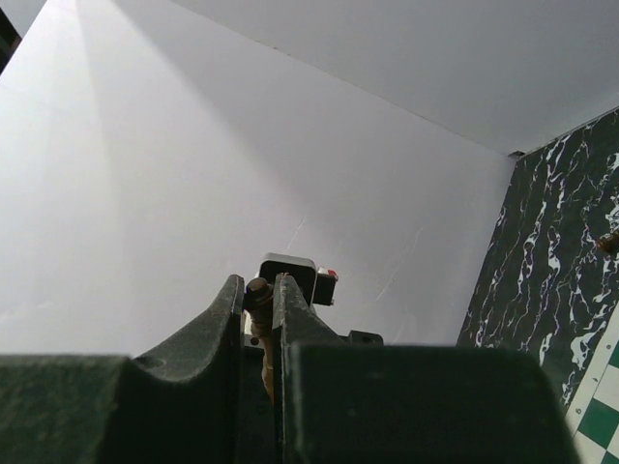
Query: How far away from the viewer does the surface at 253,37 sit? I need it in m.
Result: 0.800 meters
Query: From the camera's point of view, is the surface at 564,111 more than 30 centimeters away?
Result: Yep
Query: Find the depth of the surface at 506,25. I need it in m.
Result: 0.587 meters
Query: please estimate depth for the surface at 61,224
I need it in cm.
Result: 69.0 centimeters
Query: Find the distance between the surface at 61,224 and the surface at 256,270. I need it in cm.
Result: 34.4 centimeters
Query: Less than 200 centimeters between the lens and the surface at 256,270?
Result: Yep
